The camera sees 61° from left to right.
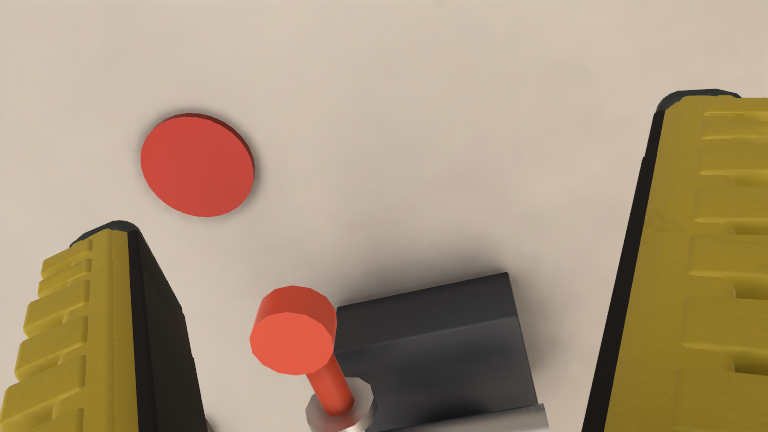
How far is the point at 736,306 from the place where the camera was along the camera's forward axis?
0.07 meters

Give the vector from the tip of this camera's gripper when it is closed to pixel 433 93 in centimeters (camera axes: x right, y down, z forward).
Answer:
(2.7, -7.2, 24.4)

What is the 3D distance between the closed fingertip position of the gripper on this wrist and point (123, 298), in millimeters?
56

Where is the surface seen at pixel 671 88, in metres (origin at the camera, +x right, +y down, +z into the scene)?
(0.166, -0.074, 0.379)

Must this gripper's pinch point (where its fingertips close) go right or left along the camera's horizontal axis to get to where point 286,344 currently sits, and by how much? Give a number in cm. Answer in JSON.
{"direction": "left", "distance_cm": 5.3}

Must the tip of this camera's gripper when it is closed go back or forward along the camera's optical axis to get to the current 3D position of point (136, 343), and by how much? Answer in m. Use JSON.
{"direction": "back", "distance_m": 0.037}

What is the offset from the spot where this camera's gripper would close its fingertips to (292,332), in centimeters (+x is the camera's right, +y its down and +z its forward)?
(-4.9, 5.9, 19.7)

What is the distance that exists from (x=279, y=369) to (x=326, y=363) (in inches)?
1.02

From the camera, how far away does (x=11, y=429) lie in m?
0.09

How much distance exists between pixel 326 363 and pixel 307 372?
0.01m

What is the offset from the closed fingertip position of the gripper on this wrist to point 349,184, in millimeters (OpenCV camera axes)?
(-24, -20, 277)

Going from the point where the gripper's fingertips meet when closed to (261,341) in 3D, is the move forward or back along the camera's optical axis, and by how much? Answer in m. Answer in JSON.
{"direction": "forward", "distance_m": 0.201}

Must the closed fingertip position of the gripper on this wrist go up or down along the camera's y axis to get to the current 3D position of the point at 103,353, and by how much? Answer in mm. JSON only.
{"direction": "down", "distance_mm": 20}

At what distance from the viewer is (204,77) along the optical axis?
38.3 centimetres

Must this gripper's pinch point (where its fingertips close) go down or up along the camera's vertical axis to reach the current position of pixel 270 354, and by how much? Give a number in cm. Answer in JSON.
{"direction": "down", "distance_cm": 7.3}

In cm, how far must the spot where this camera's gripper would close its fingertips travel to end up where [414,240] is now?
29.9

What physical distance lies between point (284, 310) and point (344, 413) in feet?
0.32

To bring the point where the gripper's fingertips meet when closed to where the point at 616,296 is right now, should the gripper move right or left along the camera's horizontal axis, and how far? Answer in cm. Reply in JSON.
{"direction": "right", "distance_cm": 2.7}

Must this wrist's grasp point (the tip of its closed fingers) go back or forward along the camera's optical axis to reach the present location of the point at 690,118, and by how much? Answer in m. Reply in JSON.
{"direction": "back", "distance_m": 0.028}

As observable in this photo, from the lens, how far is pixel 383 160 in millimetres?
408
